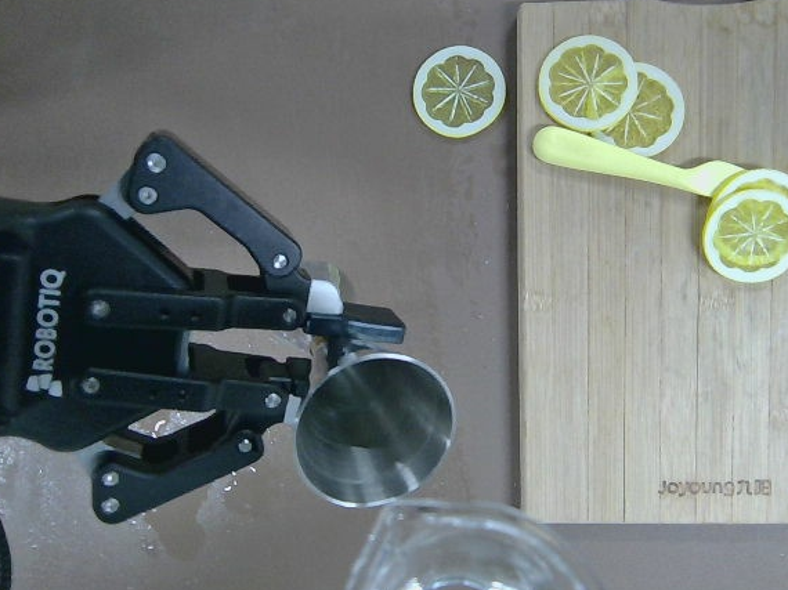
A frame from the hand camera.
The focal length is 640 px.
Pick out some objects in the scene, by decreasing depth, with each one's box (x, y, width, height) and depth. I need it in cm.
lemon slice: [412, 46, 94, 92]; 41.0 cm
lemon slice: [592, 62, 94, 94]; 38.7 cm
lemon slice: [538, 35, 99, 96]; 38.6 cm

